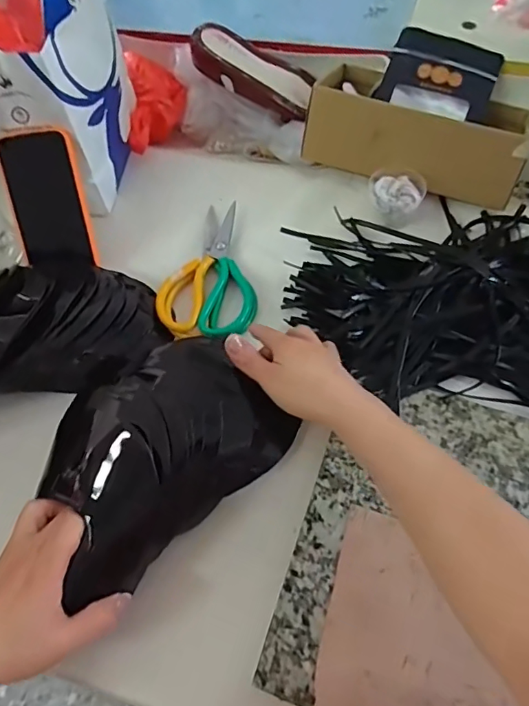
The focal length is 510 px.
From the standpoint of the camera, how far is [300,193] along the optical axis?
2.160ft

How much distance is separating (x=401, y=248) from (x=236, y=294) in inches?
7.73

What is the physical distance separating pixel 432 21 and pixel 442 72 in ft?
0.383

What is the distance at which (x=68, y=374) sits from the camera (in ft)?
1.711

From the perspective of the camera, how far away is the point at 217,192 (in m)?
0.656

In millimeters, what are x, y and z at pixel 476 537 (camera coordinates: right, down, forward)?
(128, 111, 308)

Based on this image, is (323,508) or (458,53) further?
(458,53)

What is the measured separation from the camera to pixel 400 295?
50.6cm

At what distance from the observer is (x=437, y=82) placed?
63.5 cm

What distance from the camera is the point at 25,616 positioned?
1.163 feet

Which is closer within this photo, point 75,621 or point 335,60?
point 75,621

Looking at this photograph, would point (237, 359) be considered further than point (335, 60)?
No

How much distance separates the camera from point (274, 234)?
0.619 metres

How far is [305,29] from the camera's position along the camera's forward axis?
3.171 feet

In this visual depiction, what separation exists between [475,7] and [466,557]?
2.342 feet

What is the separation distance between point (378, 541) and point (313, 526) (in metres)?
0.054

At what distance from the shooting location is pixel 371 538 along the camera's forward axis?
1.390 feet

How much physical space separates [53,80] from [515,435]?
559 millimetres

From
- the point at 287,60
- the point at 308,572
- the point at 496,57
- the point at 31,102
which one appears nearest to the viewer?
the point at 308,572

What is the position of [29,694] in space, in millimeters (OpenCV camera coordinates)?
(-466, 676, 1017)

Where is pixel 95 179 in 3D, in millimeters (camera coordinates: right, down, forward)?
(-203, -209, 614)

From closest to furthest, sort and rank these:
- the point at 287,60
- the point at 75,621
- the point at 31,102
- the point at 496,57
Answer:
the point at 75,621, the point at 31,102, the point at 496,57, the point at 287,60

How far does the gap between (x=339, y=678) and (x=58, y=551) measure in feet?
0.742
